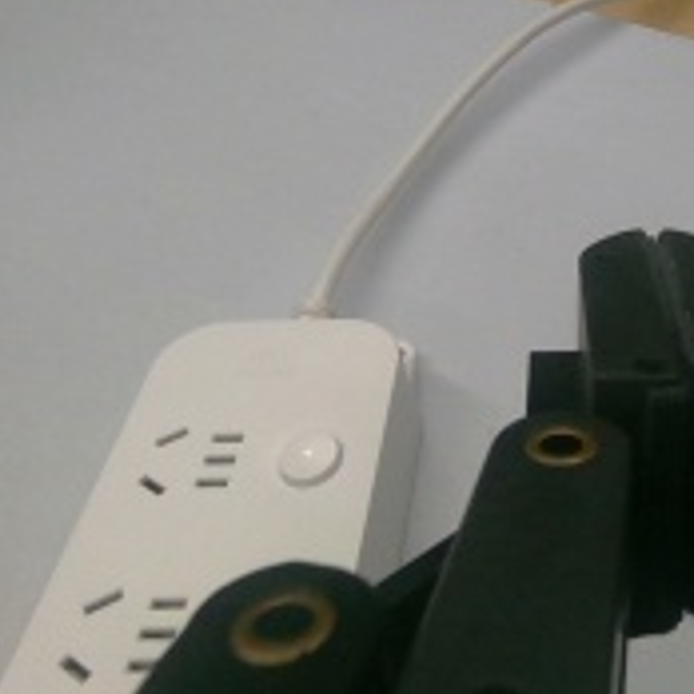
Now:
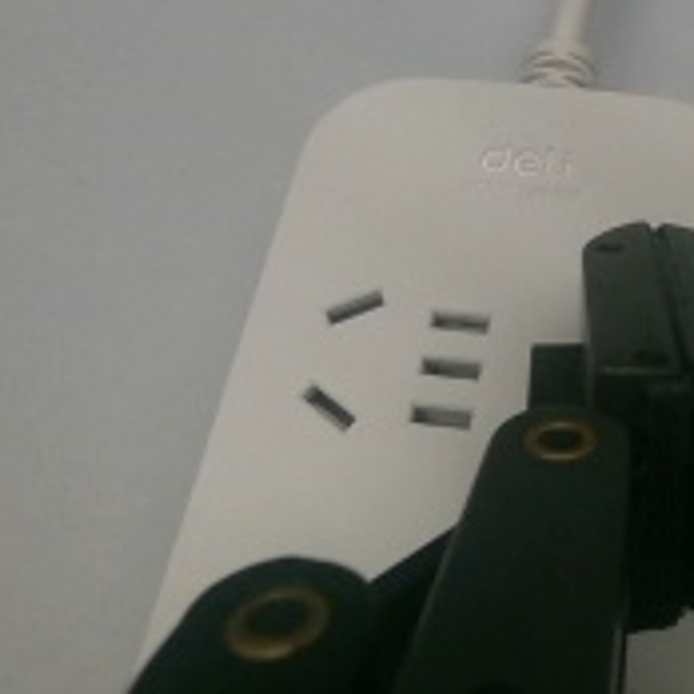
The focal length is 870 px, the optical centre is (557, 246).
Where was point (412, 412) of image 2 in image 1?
[197, 483]
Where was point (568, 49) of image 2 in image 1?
[317, 303]
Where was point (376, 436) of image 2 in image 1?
[177, 498]
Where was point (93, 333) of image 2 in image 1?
[22, 496]
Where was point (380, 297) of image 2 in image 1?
[187, 430]
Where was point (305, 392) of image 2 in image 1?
[140, 480]
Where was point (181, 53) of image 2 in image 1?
[92, 332]
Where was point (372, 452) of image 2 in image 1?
[174, 505]
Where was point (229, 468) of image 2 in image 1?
[95, 522]
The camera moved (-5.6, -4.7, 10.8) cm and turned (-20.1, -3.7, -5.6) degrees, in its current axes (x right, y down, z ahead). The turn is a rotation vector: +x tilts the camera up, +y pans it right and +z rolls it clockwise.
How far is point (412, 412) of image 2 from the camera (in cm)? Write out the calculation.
Same point in image 1: (197, 483)
Lens distortion: small
With the camera's turn undone = (197, 483) rotated by (20.1, 3.7, 5.6) degrees = (264, 139)
Shift in y = 139 - 412 = -273 px
Pixels from centre = 139 - 246 = -107 px
Depth = (focal length * move down - pixels from centre * move ahead) / shift = (870 * (-4.7) - (-107) * 10.8) / (-273) = (-4089 - (-1155.6)) / (-273) = -2933.4 / (-273) = 10.7 cm
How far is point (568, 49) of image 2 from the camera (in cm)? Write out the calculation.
Same point in image 1: (317, 303)
Lens distortion: small
With the camera's turn undone = (317, 303) rotated by (20.1, 3.7, 5.6) degrees = (379, -30)
Shift in x = 379 - 568 = -189 px
Pixels from centre = 379 - 557 = -178 px
Depth = (focal length * move right - pixels from centre * move ahead) / shift = (870 * (-5.6) - (-178) * 10.8) / (-189) = (-4872 - (-1922.4)) / (-189) = -2949.6 / (-189) = 15.6 cm
